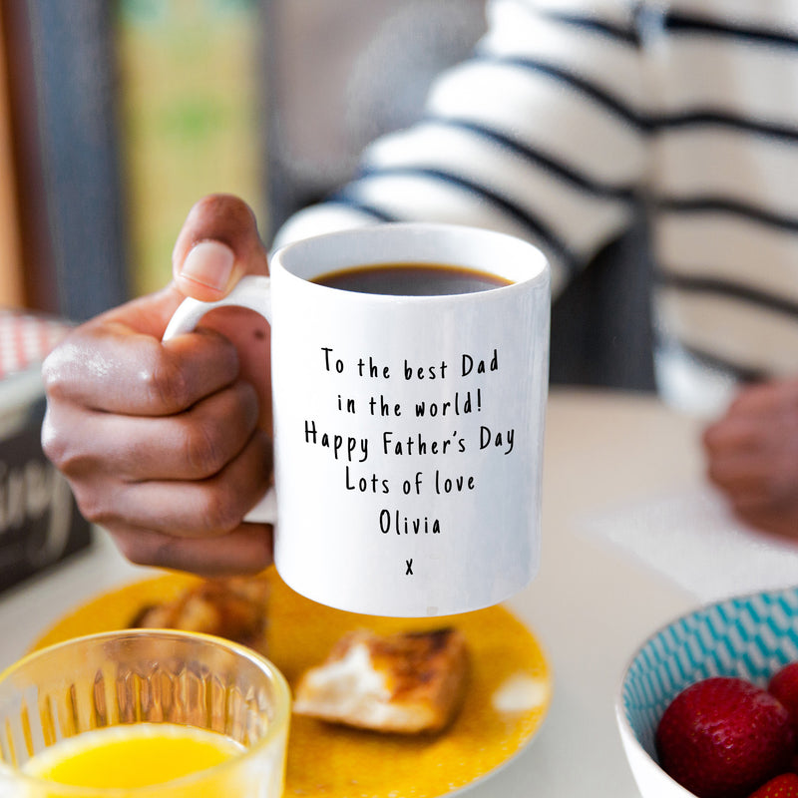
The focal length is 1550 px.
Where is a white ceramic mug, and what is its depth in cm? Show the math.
Location: (404, 421)
Endpoints: (389, 226), (419, 615)
Apparent size = √((419 - 389)² + (615 - 226)²) = 390 px
Actual size ≈ 11.4 cm
Depth = focal length × actual size / apparent size = 1550 × 11.4 / 390 = 45.3 cm
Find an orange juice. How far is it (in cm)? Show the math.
Location: (138, 757)
Endpoints: (24, 767), (243, 749)
Apparent size = √((243 - 24)² + (767 - 749)²) = 220 px
Actual size ≈ 6.4 cm
Depth = focal length × actual size / apparent size = 1550 × 6.4 / 220 = 45.1 cm
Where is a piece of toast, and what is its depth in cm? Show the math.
Location: (389, 681)
Endpoints: (295, 695), (467, 669)
Apparent size = √((467 - 295)² + (695 - 669)²) = 174 px
Actual size ≈ 5.9 cm
Depth = focal length × actual size / apparent size = 1550 × 5.9 / 174 = 52.6 cm
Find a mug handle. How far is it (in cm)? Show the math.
Location: (190, 320)
Endpoints: (223, 298), (263, 522)
Apparent size = √((263 - 223)² + (522 - 298)²) = 228 px
Actual size ≈ 7.1 cm
Depth = focal length × actual size / apparent size = 1550 × 7.1 / 228 = 48.3 cm
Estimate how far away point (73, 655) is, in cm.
46.2
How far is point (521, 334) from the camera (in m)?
0.449
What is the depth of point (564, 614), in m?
0.607
